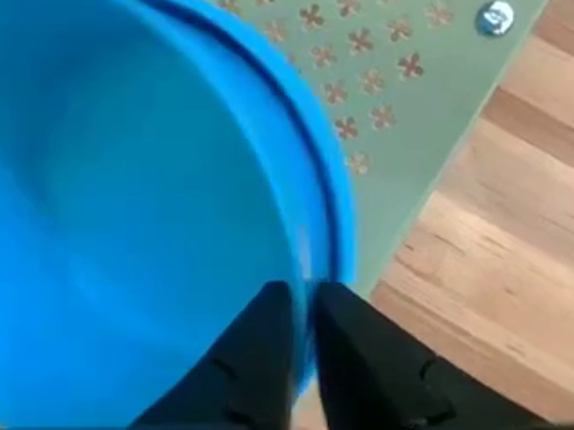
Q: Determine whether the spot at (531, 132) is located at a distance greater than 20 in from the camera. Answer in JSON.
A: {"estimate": false}
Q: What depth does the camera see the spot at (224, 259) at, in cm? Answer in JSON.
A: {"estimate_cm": 14.3}
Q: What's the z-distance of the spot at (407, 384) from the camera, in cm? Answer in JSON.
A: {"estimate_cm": 6.7}
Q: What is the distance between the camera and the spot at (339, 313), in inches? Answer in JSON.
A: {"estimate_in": 3.5}
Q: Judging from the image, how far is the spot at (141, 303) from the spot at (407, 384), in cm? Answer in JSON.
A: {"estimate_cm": 10.4}
